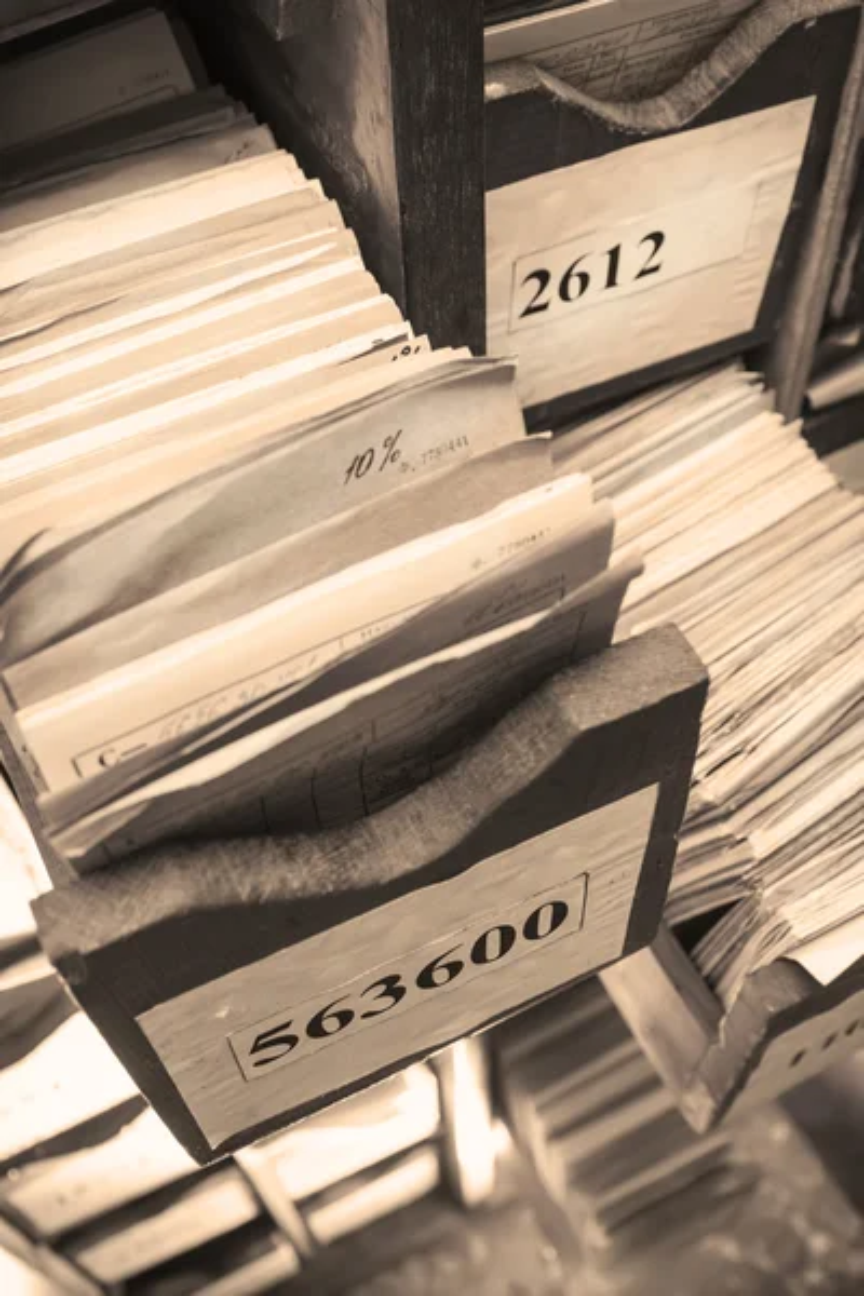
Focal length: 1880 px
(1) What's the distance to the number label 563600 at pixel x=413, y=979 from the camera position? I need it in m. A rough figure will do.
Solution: 0.44
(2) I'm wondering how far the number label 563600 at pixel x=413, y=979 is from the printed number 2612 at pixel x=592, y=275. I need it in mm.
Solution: 210
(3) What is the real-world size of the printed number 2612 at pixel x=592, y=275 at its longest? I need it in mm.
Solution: 45
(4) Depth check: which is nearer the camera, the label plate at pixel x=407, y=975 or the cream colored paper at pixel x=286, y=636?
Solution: cream colored paper
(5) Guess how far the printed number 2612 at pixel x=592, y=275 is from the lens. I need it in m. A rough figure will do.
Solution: 0.53
